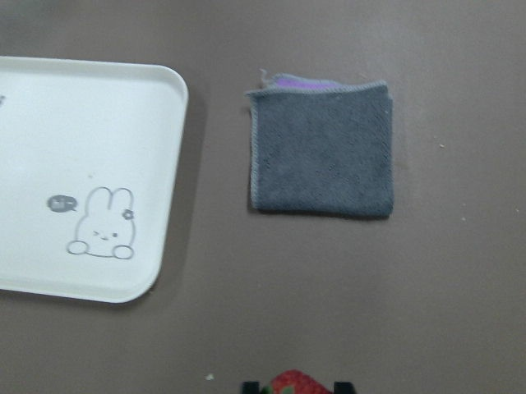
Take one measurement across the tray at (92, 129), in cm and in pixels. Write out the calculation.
Actual span ≈ 22.7 cm
Edges: (80, 298), (94, 62)
Span in pixels = √((94 - 80)² + (298 - 62)²) = 236 px
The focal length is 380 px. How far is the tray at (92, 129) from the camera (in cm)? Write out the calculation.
Depth = focal length · actual span / span in pixels = 380 · 22.7 / 236 = 36.6 cm
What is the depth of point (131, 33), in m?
0.39
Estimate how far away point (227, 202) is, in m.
0.34
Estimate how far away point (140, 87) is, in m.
0.37
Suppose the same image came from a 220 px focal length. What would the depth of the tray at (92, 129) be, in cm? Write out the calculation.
Depth = focal length · actual span / span in pixels = 220 · 22.7 / 236 = 21.2 cm
